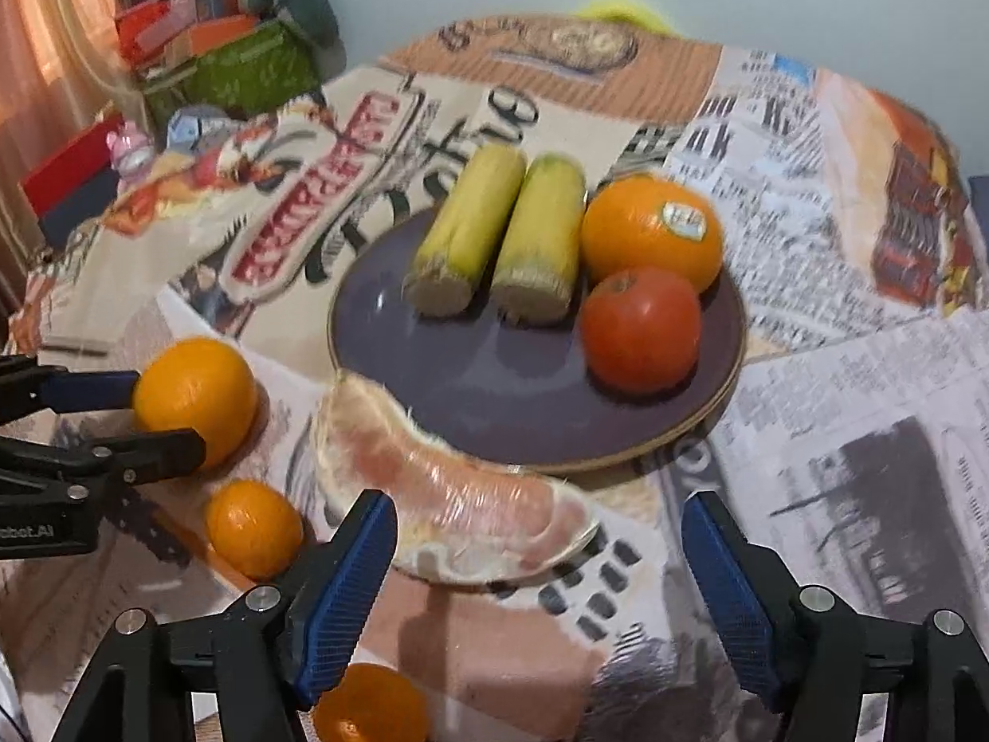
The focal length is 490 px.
Estimate the real-world distance between the newspaper-print cloth @ (908,409) and the dark plate @ (472,401). Measure in millimeters. About 210 millimeters, straight-line.
Would you mind estimating how wide the tomato @ (639,329) is? Measure in millimeters. My estimate is 47 millimeters.
Report the depth value at the pomelo wedge @ (456,496). Measure in millimeters. Roughly 153 millimeters.
From the camera, how far is the dark plate @ (472,401)? Measure in millimeters. Roughly 202 millimeters from the viewpoint.
Estimate the real-world distance between the tomato @ (639,329) and the pomelo wedge @ (456,496). Measure in millimeters. Estimated: 86 millimeters.
